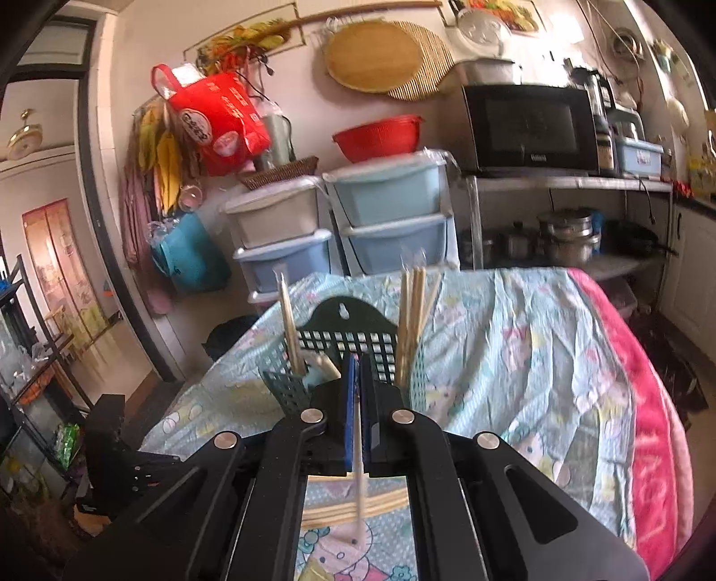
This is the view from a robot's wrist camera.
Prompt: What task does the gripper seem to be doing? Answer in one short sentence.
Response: It seems to be sorting chopsticks into a basket on the table.

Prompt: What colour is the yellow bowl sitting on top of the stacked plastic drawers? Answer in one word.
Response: Red

Prompt: is the spot at 533,110 nearer to camera compared to the spot at 168,299
Response: Yes.

Prompt: Depth-wise, the caddy at 345,329 or the microwave at 533,128: which comes first?
Response: It looks like the caddy is nearer.

Prompt: whats closer to the camera the spot at 354,288 or the spot at 194,216
Response: The spot at 354,288, by the look of it.

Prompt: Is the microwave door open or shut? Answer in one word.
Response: Shut

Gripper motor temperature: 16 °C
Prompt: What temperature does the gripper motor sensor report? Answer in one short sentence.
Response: The gripper motor temperature is 16 °C.

